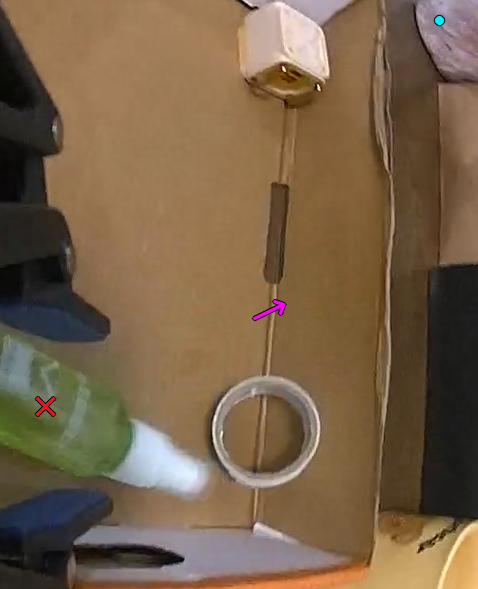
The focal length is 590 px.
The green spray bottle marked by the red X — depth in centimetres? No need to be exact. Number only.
15
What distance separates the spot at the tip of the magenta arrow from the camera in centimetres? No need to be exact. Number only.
29
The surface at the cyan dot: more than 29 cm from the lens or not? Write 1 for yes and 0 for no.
1
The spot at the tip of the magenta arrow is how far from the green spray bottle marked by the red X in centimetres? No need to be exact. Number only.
16
